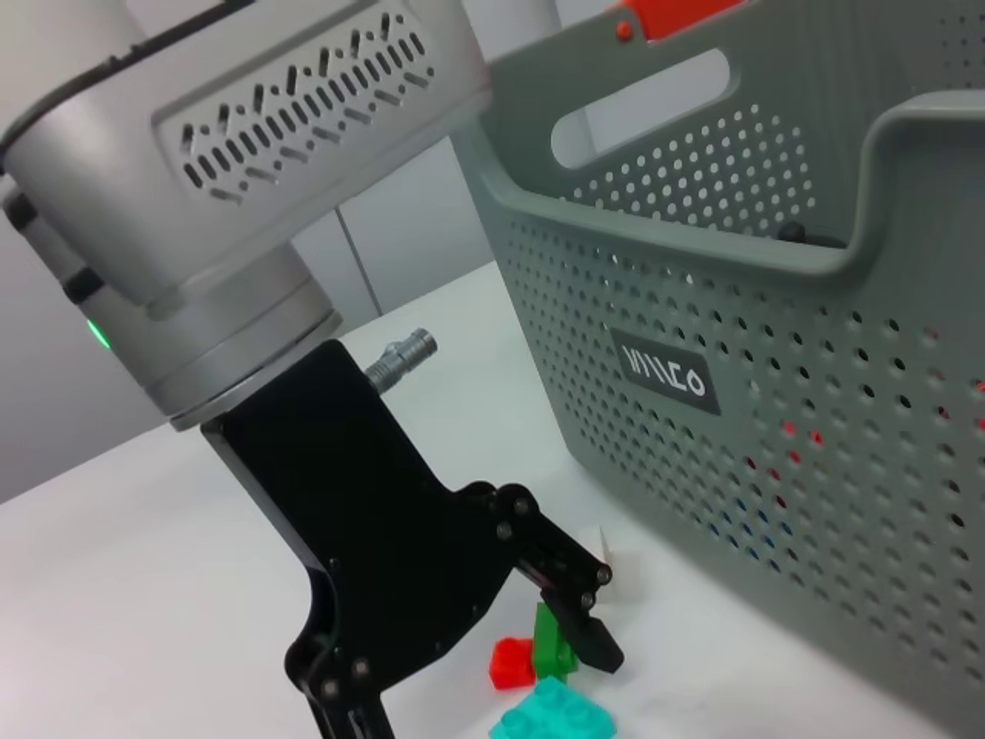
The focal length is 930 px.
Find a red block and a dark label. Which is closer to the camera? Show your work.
Red block: at (511, 668), depth ≈ 34.6 cm
Dark label: at (674, 373), depth ≈ 30.0 cm
Compare the depths: 30.0 < 34.6
Closer: dark label
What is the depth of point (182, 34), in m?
0.197
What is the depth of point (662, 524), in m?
0.372
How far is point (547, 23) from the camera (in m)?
0.777
